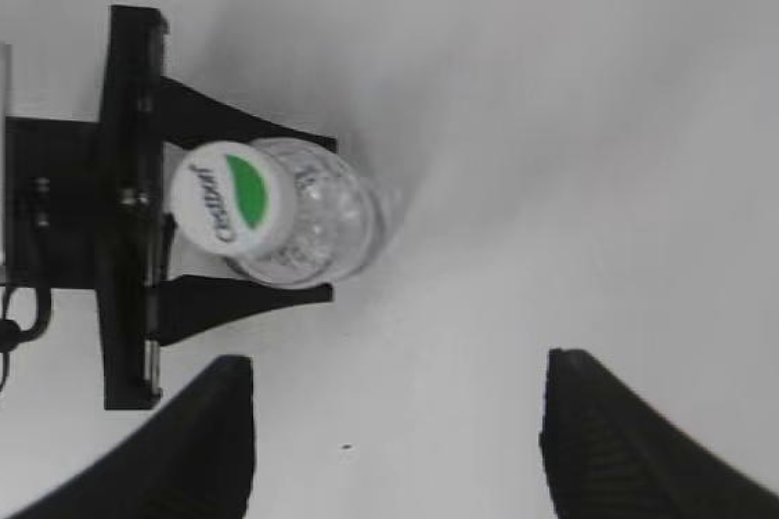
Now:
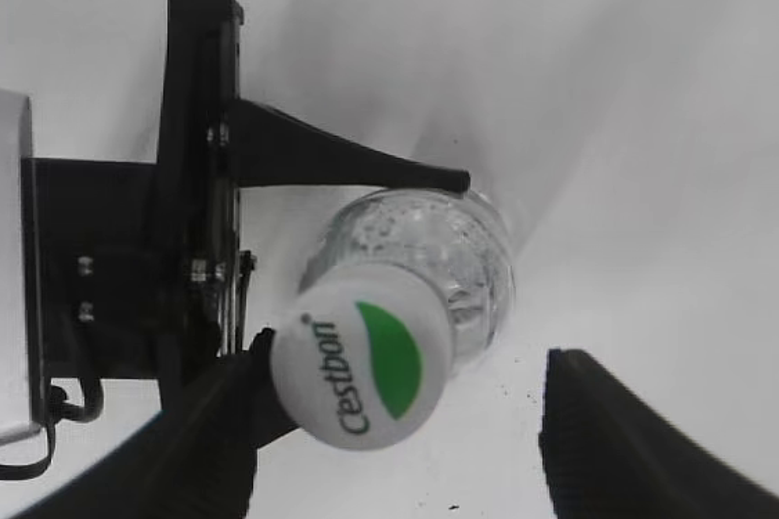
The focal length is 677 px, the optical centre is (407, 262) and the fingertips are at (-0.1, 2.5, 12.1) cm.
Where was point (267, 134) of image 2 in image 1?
[183, 105]
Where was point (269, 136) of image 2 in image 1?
[184, 106]
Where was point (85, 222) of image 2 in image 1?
[42, 156]
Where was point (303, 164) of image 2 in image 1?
[211, 128]
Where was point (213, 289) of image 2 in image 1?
[139, 219]
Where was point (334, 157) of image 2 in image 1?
[229, 120]
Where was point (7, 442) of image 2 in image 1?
out of view
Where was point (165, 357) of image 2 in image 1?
[101, 264]
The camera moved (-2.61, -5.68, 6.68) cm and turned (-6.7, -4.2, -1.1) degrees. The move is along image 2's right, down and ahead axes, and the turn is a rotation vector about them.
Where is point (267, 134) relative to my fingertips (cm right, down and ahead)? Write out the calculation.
Match in image 1: (183, 105)
Lens distortion: small
Corrected for the turn = (183, 105) rotated by (6.7, 4.2, 1.1) degrees = (234, 19)
Disparity in y = 19 - 134 = -115 px
Pixels from centre = 19 - 262 = -243 px
Depth = (focal length × move down - pixels from centre × move ahead) / disparity = (677 × (-5.68) - (-243) × 6.68) / (-115) = (-3845.36 - (-1623.24)) / (-115) = -2222.12 / (-115) = 19.3 cm
Right of the camera = (x - centre x) × depth / focal length = (267 - 407) × 19.3 / 677 = -4.0 cm
Down from the camera = (y - centre y) × depth / focal length = (134 - 262) × 19.3 / 677 = -3.6 cm
From the fingertips = (right, down, depth) - fingertips = (-4.0, -3.6, 19.3) - (-0.1, 2.5, 12.1) = (-3.9, -6.1, 7.2) cm
Between the fingers? no
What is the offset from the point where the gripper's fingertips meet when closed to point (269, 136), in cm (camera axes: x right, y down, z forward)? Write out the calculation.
Match in image 1: (184, 106)
Lens distortion: small
Corrected for the turn = (184, 106) rotated by (6.7, 4.2, 1.1) degrees = (235, 20)
Disparity in y = 20 - 136 = -116 px
Pixels from centre = 20 - 262 = -242 px
Depth = (focal length × move down - pixels from centre × move ahead) / disparity = (677 × (-5.68) - (-242) × 6.68) / (-116) = (-3845.36 - (-1616.56)) / (-116) = -2228.8 / (-116) = 19.2 cm
Right of the camera = (x - centre x) × depth / focal length = (269 - 407) × 19.2 / 677 = -3.9 cm
Down from the camera = (y - centre y) × depth / focal length = (136 - 262) × 19.2 / 677 = -3.6 cm
From the fingertips = (right, down, depth) - fingertips = (-3.9, -3.6, 19.2) - (-0.1, 2.5, 12.1) = (-3.8, -6.1, 7.1) cm
Between the fingers? no
